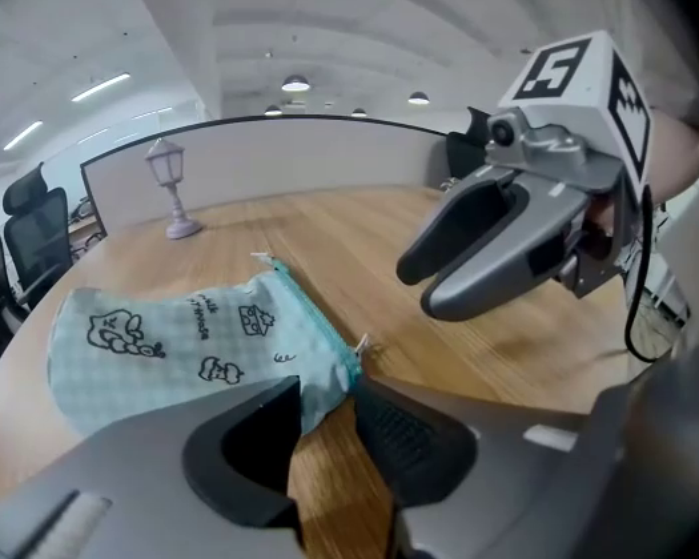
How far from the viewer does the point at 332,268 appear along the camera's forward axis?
9.42 inches

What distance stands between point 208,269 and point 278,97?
266.57 inches

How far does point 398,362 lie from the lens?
136 mm

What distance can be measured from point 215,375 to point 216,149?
0.651 m

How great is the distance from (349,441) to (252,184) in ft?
2.260

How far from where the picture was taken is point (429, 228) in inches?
5.40

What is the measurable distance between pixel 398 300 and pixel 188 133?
69.4cm

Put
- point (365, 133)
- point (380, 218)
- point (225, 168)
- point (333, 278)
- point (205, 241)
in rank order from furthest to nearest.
point (365, 133) → point (225, 168) → point (380, 218) → point (205, 241) → point (333, 278)

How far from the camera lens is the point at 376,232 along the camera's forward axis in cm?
34.2

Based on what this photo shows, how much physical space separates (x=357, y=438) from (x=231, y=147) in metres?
0.710

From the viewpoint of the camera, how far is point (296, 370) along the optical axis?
0.110 meters

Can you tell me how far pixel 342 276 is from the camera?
225 mm

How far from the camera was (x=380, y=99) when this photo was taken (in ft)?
16.571

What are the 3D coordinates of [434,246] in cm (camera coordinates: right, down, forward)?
(6.2, -2.4, 14.1)

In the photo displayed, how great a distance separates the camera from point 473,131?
758 millimetres

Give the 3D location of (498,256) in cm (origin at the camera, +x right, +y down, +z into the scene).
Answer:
(7.1, -1.1, 8.4)

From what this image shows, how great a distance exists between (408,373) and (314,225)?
0.302 metres

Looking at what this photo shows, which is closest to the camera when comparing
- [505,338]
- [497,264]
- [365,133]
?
[497,264]

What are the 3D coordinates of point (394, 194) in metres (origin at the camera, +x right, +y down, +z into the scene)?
(0.149, -0.274, 0.620)

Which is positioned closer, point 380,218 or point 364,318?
point 364,318

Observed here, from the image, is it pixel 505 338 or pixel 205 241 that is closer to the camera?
pixel 505 338

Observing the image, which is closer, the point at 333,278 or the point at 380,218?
the point at 333,278

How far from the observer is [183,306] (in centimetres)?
10.5
